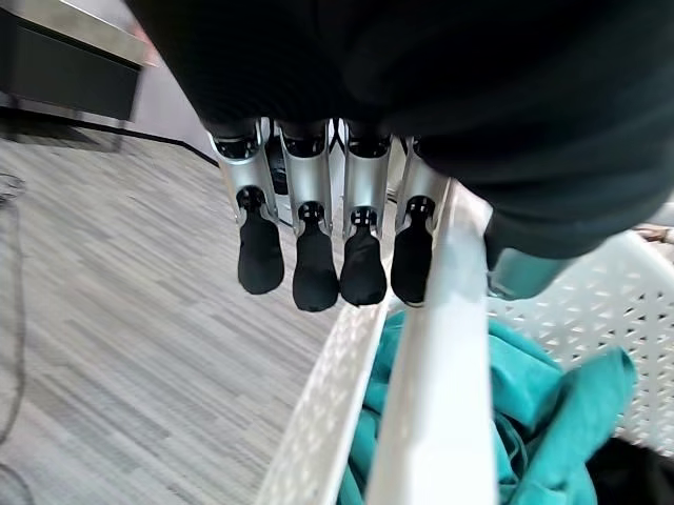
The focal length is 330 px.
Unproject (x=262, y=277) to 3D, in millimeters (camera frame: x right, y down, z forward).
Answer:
(-27, 2, 109)

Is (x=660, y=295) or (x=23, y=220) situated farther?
(x=23, y=220)

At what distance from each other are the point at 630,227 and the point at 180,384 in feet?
3.292

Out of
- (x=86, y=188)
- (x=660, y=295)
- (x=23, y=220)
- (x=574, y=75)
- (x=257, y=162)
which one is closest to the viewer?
(x=574, y=75)

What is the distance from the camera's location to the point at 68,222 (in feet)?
4.093

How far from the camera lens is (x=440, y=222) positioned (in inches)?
4.29

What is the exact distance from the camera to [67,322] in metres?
0.874

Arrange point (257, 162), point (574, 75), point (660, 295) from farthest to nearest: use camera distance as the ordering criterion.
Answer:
point (660, 295)
point (257, 162)
point (574, 75)

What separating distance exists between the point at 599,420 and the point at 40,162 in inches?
84.58

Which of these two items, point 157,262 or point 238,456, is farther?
point 157,262

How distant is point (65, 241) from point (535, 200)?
148.3 centimetres

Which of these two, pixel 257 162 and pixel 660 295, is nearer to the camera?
pixel 257 162

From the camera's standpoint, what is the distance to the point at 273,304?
146.8 centimetres

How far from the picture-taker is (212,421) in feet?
2.739

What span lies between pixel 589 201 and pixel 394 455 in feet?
0.218

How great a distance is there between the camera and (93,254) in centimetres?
116.5

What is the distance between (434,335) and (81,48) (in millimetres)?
2329

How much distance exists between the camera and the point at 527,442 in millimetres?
194

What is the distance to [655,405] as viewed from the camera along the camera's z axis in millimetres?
225

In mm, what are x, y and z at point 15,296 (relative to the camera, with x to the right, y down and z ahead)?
(-865, 65, 861)

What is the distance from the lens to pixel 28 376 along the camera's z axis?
713 millimetres

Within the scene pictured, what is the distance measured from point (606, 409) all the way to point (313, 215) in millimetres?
198

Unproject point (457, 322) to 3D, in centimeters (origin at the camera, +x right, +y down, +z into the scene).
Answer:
(2.9, 1.3, 8.5)
